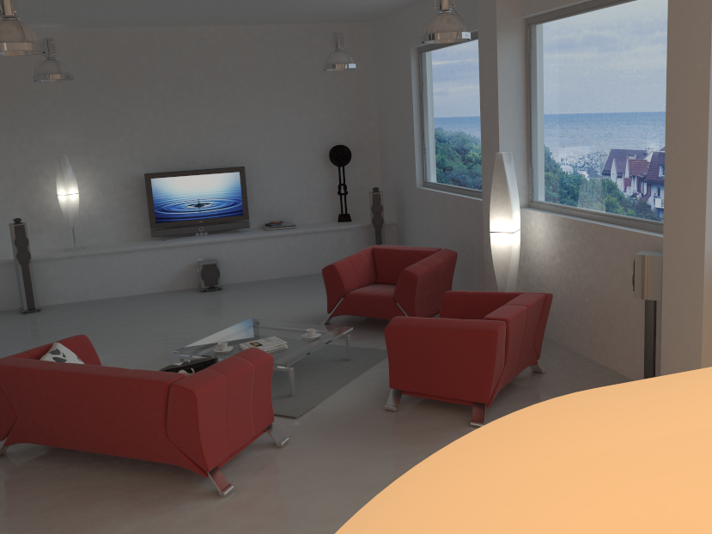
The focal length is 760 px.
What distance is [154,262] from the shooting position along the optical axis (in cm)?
1022

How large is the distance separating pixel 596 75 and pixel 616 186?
0.95m

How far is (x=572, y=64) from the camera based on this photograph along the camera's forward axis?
6.57 m

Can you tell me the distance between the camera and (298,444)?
5.24 meters

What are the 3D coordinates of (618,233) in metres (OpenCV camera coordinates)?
(2.08, -0.26, 6.00)

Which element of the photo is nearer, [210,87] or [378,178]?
[210,87]

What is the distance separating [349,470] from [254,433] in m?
0.71

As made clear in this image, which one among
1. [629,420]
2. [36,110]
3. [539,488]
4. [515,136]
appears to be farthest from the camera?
[36,110]

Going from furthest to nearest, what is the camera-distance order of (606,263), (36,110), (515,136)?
(36,110)
(515,136)
(606,263)

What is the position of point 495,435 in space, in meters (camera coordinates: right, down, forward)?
(0.21, 0.25, 1.15)

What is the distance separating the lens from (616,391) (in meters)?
1.22

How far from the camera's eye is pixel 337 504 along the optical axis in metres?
4.40

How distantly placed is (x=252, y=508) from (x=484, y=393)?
6.06 feet

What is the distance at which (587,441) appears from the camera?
1.06 m

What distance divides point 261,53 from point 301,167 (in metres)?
1.69

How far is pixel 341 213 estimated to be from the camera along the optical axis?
11267mm

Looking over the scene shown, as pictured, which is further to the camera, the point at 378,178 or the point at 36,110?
the point at 378,178

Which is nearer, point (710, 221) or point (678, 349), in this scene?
point (710, 221)

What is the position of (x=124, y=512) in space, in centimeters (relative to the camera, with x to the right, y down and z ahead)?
(-134, 143, 447)

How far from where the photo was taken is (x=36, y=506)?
461cm

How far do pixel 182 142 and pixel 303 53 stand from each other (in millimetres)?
2144

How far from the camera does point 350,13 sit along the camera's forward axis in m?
9.98

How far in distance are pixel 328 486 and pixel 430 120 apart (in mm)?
6161
